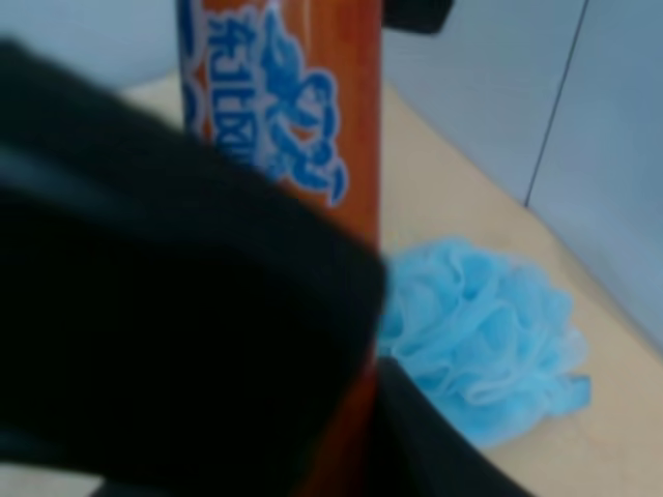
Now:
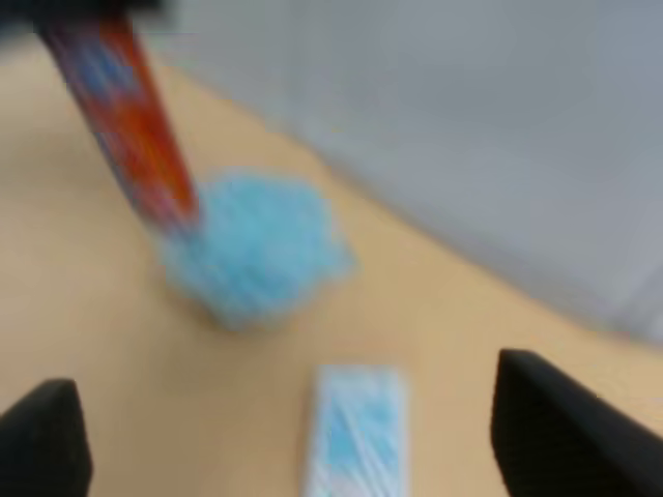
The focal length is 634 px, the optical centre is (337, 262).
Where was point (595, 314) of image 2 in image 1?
out of view
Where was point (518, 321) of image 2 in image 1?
out of view
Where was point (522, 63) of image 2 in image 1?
out of view
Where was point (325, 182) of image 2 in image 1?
[527, 228]
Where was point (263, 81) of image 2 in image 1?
[475, 93]
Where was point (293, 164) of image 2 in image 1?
[490, 197]
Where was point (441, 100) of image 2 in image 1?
out of view
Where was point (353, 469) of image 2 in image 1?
out of view
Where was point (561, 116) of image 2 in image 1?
out of view
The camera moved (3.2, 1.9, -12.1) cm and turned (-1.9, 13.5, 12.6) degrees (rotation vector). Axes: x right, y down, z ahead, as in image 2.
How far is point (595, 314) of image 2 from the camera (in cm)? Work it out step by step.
Same point in image 1: out of view, so can't triangulate
Depth by eye ≈ 57.3 cm
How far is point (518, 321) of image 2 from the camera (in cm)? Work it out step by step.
Same point in image 1: out of view, so can't triangulate
Depth by eye ≈ 56.3 cm
